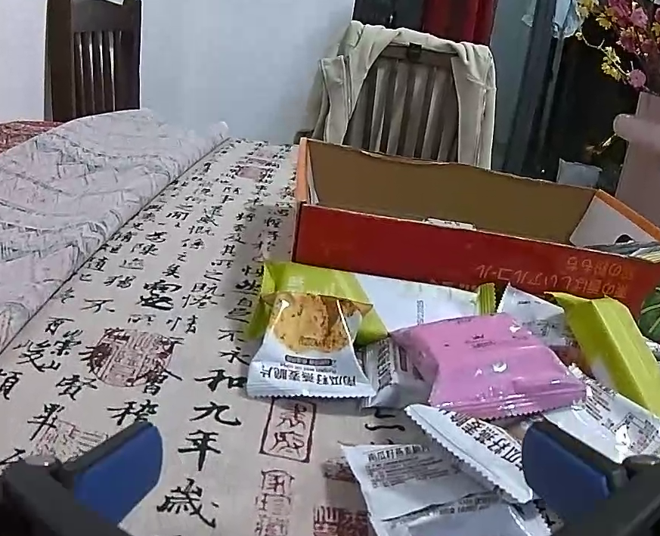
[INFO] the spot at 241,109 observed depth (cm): 202.1
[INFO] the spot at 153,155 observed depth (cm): 60.8
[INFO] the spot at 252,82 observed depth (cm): 199.8
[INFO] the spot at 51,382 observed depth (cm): 26.1
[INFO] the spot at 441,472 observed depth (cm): 21.7
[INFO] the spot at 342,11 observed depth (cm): 201.5
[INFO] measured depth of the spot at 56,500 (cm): 7.8
